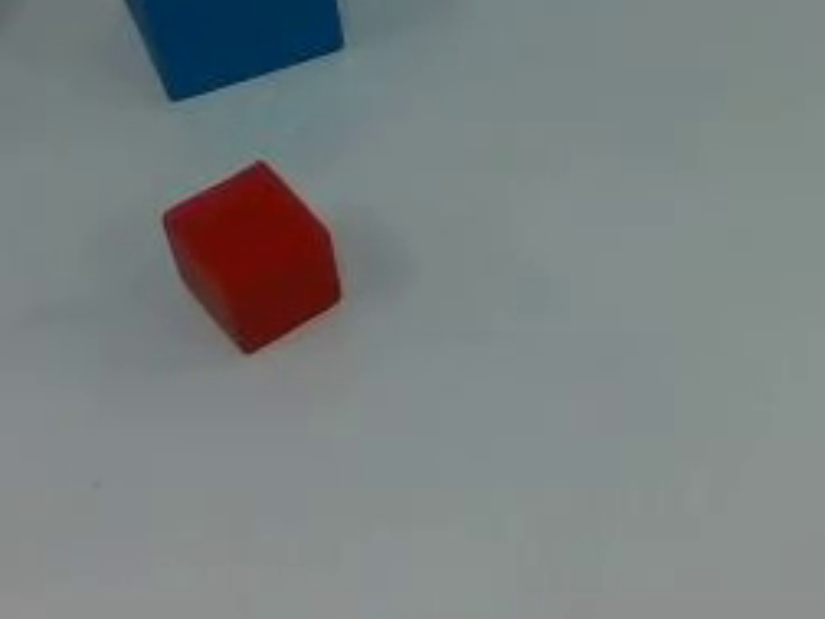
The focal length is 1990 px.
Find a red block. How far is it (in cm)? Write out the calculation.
Location: (253, 253)
Endpoints: (217, 186), (296, 326)
Size in the image = √((296 − 217)² + (326 − 186)²) = 161 px
Real size ≈ 3.8 cm
Distance = focal length × real size ÷ size in the image = 1990 × 3.8 ÷ 161 = 47.0 cm
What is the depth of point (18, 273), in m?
0.495
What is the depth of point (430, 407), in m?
0.465
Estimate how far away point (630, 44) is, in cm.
54.3
